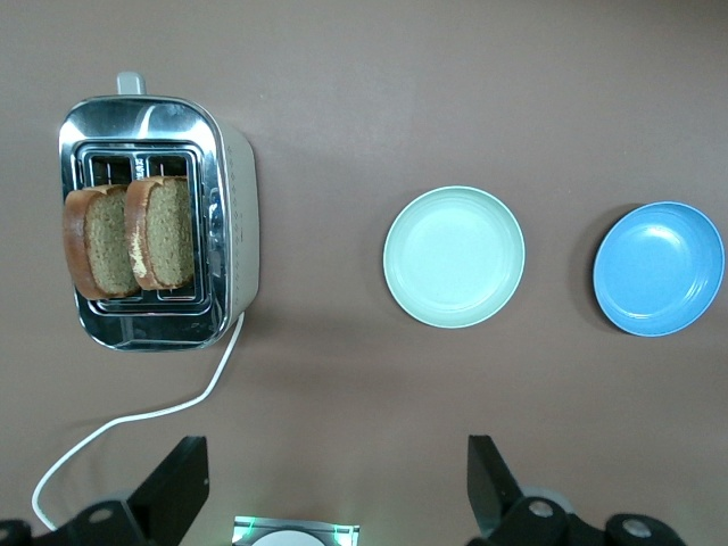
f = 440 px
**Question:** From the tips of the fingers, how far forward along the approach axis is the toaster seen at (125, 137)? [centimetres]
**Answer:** 25.5 cm

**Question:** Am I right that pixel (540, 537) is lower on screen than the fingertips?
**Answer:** Yes

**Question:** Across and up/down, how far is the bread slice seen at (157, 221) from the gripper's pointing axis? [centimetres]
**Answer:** Left: 17.9 cm and up: 9.3 cm

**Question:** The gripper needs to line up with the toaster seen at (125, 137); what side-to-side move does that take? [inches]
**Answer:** Left: 8.4 in

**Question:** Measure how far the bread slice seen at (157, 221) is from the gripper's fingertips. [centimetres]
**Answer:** 31.3 cm

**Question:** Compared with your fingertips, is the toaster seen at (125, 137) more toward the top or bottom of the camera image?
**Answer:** Top

